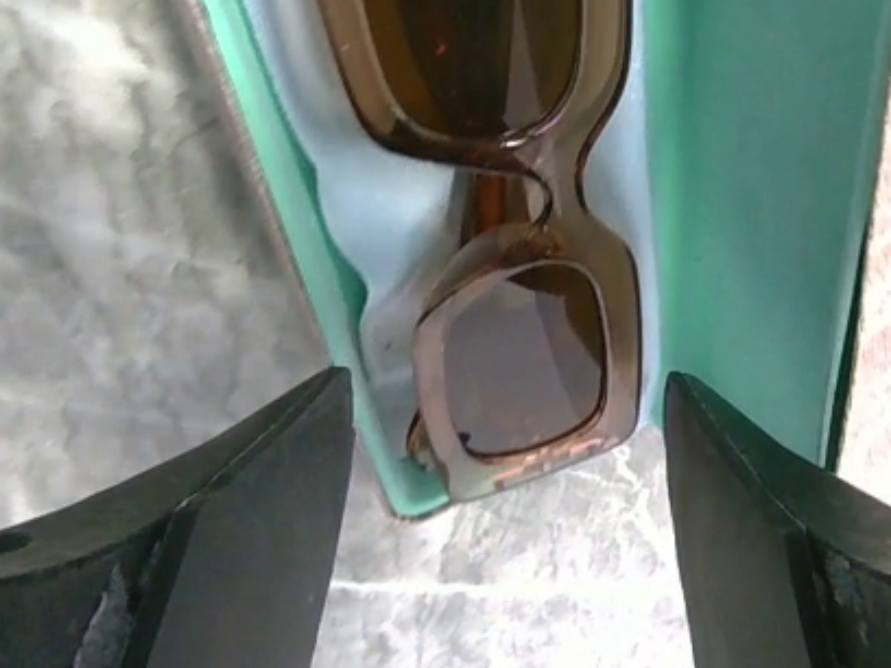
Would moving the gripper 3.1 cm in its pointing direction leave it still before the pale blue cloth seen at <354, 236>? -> nope
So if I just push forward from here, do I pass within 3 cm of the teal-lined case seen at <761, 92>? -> nope
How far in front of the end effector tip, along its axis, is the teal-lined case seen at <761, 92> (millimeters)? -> 12 mm
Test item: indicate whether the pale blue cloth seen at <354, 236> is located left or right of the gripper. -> left
